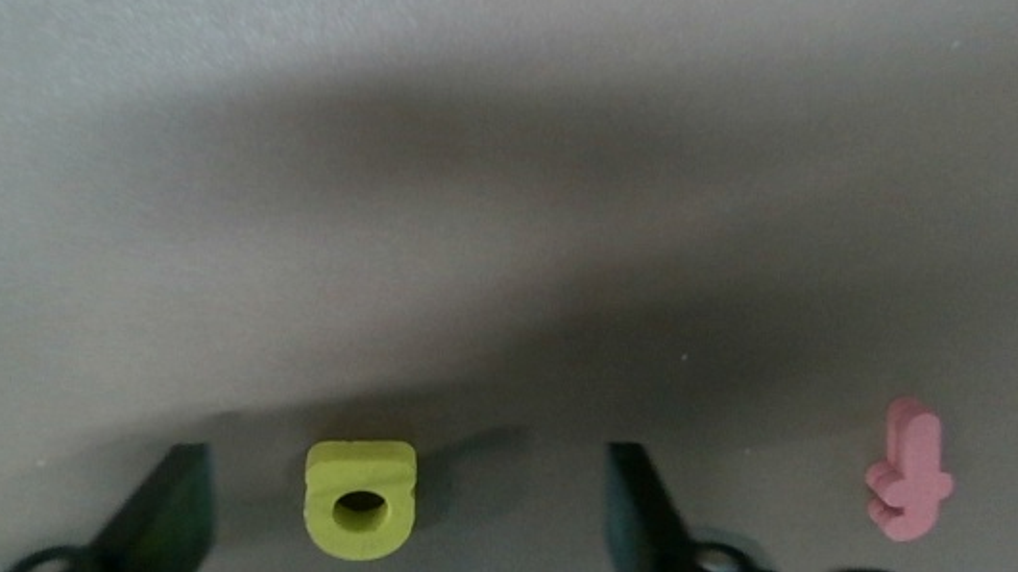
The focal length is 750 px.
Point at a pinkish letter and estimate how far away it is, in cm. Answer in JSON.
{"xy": [911, 471], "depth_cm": 17.6}
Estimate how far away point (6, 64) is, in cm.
14.6
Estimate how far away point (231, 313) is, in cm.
15.9
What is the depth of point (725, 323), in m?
0.171
